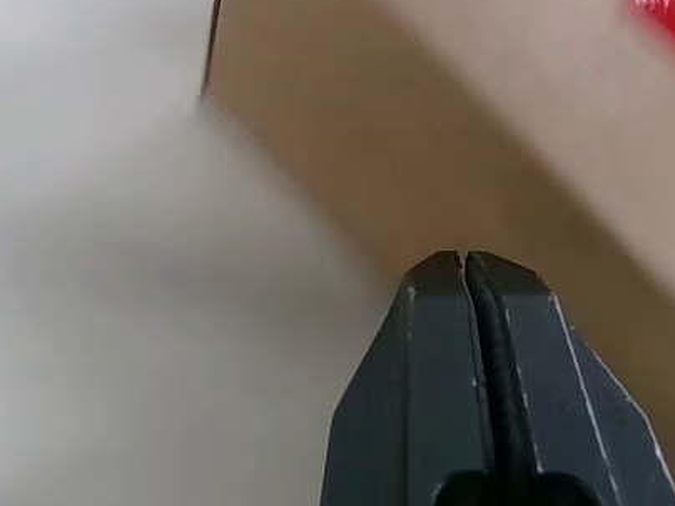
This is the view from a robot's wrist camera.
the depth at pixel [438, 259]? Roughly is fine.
roughly 0.08 m
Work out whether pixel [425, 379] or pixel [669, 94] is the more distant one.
pixel [669, 94]
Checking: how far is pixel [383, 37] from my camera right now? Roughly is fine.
roughly 0.09 m
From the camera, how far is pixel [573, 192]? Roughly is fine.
roughly 0.09 m
